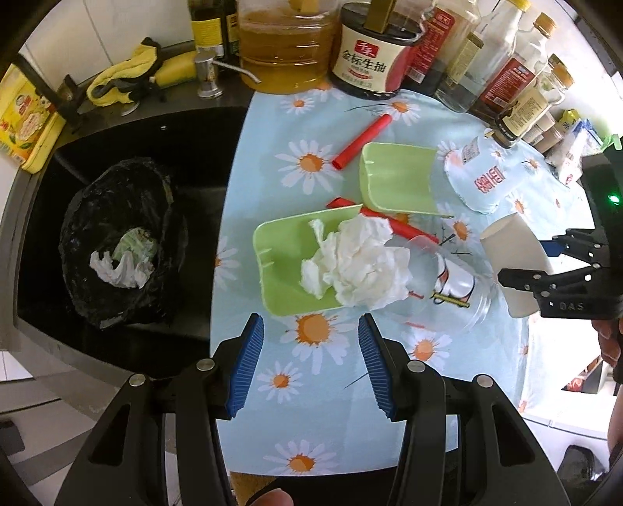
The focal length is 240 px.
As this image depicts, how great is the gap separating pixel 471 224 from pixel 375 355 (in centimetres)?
22.0

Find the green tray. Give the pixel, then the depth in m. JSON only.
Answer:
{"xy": [280, 265], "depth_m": 0.167}

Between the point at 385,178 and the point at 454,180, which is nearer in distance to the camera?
the point at 385,178

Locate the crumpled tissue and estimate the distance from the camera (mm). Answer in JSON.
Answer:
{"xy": [361, 260], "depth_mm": 159}

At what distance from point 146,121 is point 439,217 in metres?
0.381

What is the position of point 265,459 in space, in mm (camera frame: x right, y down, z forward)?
(-42, 179, 158)

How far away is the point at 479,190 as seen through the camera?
0.682 ft

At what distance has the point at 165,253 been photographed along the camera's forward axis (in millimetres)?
234

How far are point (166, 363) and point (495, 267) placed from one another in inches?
17.73

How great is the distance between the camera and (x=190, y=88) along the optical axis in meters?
0.232

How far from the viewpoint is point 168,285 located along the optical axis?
0.242 m

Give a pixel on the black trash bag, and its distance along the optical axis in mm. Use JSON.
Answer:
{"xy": [116, 241], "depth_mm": 333}

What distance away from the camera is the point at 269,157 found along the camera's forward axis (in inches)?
8.50

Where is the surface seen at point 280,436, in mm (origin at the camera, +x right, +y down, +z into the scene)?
(-28, 152, 165)

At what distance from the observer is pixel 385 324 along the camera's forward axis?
0.195 m

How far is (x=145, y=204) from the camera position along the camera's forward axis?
13.01 inches

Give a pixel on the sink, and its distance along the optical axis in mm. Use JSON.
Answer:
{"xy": [203, 164], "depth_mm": 330}

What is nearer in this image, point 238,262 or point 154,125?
point 238,262

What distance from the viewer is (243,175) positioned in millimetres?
208

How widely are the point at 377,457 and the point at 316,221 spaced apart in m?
0.225

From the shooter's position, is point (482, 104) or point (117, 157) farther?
point (117, 157)
